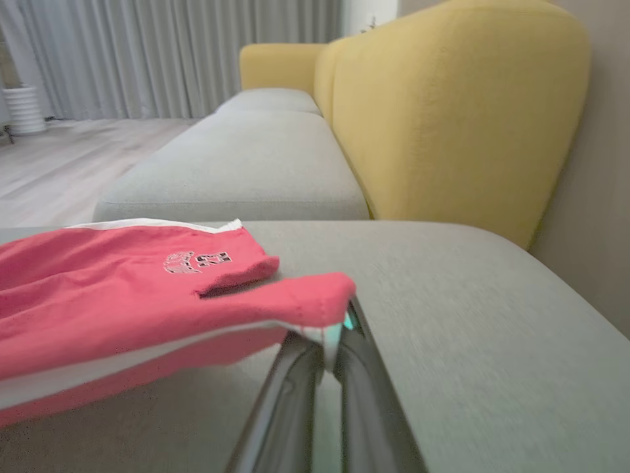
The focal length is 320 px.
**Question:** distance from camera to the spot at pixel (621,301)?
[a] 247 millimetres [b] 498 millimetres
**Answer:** [b]

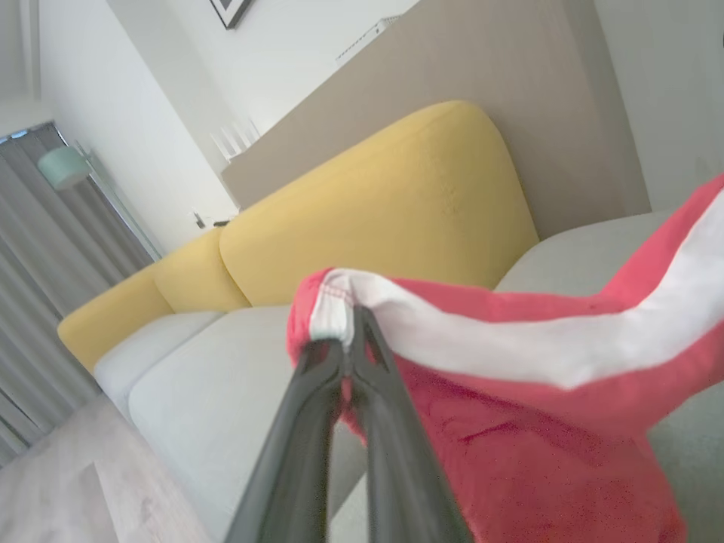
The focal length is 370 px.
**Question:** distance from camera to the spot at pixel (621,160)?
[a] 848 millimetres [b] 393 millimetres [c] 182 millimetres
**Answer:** [a]

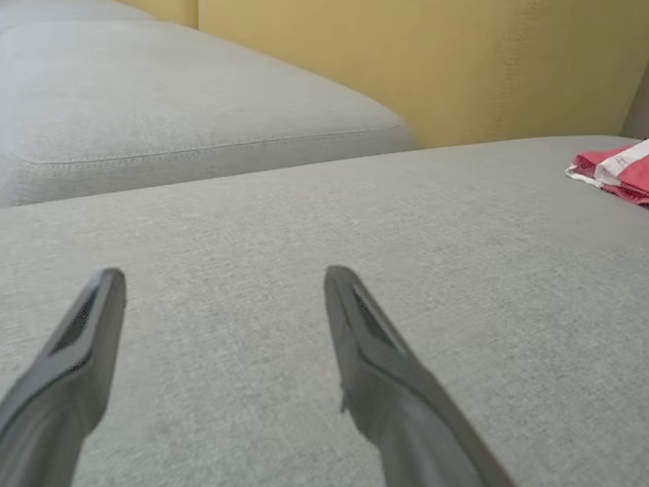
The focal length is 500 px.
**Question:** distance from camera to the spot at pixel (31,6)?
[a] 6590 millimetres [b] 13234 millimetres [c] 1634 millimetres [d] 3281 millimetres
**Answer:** [c]

